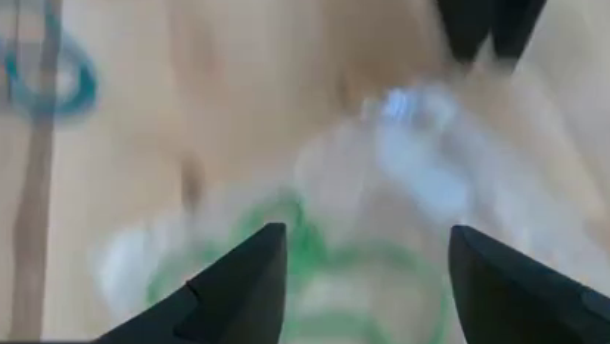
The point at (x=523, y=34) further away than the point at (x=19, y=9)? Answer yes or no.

No.

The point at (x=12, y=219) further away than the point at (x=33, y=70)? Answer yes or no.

No.

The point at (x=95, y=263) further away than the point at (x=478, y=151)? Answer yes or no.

No.

